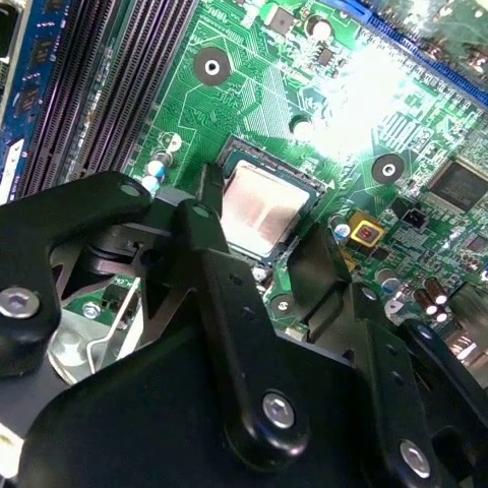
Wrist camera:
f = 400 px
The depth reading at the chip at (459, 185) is 15 centimetres.
